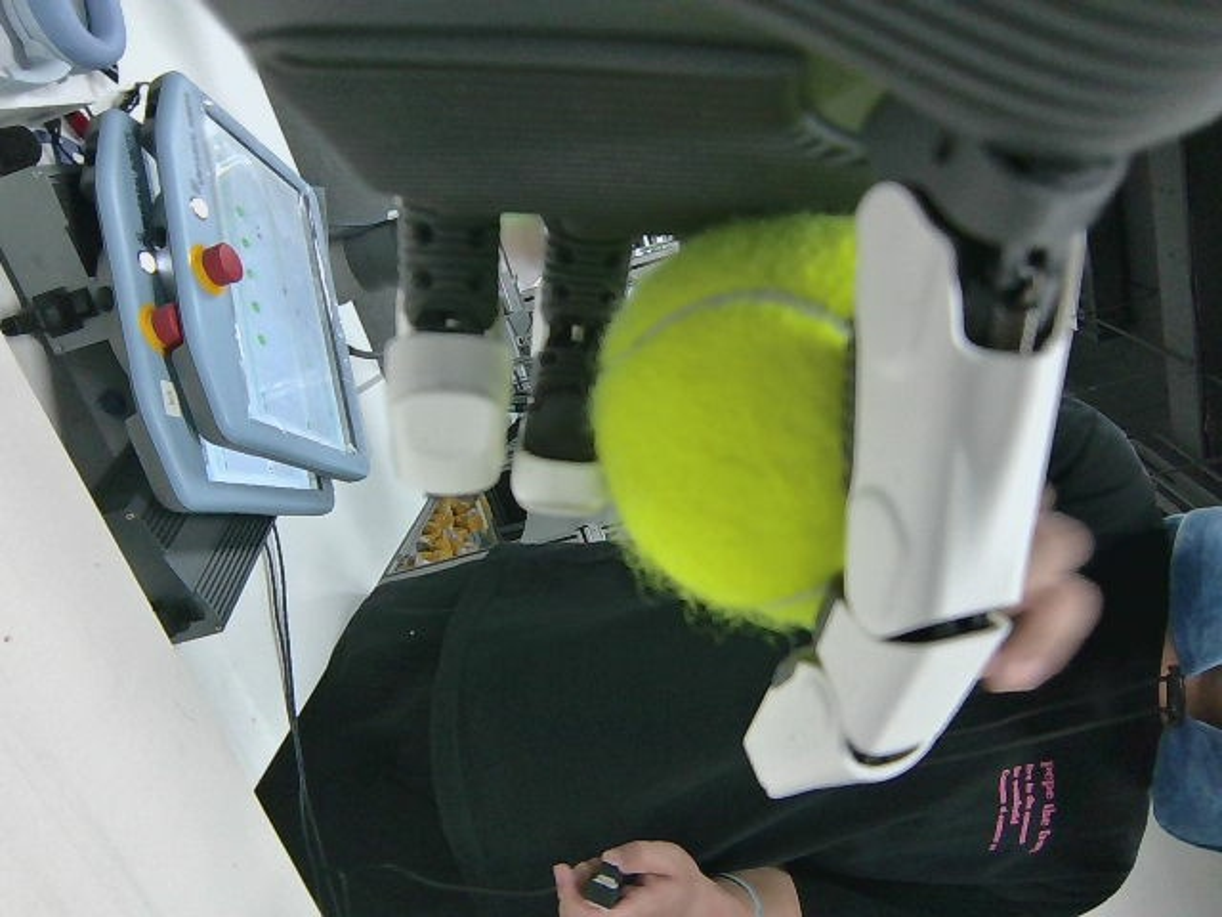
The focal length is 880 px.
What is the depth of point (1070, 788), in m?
0.784
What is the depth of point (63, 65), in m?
0.577
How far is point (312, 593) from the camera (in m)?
0.913
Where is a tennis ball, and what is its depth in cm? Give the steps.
Location: (718, 402)
Endpoints: (716, 612), (725, 228)
Size in the image = √((725 - 716)² + (612 - 228)²) = 384 px
True size ≈ 5.1 cm
Distance from the camera = focal length × true size / size in the image = 880 × 5.1 / 384 = 11.7 cm
